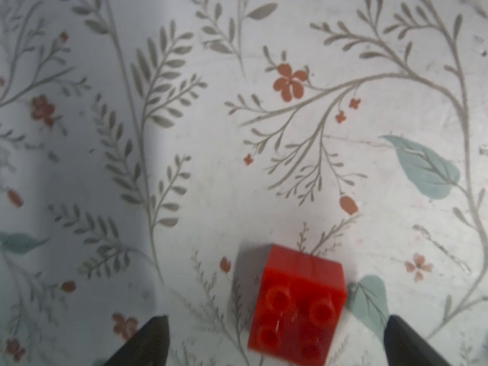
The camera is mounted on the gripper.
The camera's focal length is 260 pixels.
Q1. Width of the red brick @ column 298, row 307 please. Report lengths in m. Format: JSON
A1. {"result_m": 0.031}

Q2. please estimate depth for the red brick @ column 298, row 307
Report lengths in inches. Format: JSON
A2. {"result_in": 3.8}

